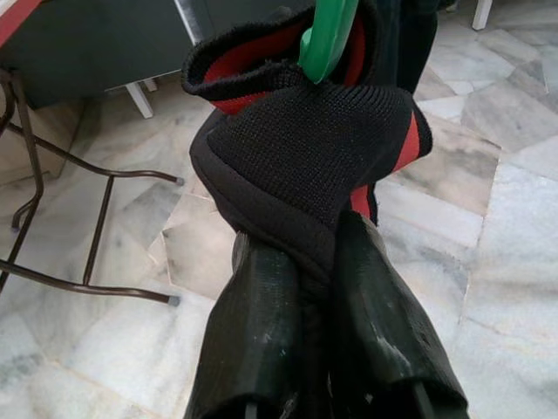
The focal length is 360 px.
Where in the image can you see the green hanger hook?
[327,34]

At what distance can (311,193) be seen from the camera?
70 millimetres

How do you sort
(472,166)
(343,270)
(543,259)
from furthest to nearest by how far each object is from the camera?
1. (472,166)
2. (543,259)
3. (343,270)

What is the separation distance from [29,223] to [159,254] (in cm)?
40.2

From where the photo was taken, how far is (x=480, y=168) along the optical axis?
1.04 meters

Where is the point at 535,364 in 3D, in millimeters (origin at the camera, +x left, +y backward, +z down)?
(-515, -711, 315)

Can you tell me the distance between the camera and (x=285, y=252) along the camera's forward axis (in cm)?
6.7

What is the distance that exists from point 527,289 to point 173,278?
2.892ft

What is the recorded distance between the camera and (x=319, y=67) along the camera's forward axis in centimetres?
7.2

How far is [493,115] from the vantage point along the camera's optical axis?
117.3cm

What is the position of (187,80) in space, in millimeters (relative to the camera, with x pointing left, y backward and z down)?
(22, -80, -29)

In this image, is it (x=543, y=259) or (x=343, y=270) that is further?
(x=543, y=259)

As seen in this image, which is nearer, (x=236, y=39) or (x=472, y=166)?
(x=236, y=39)

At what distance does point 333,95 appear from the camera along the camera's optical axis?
0.243 ft

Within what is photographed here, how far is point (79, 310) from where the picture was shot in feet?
3.18

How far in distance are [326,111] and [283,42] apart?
23mm

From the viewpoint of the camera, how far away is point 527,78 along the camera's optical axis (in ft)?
4.13
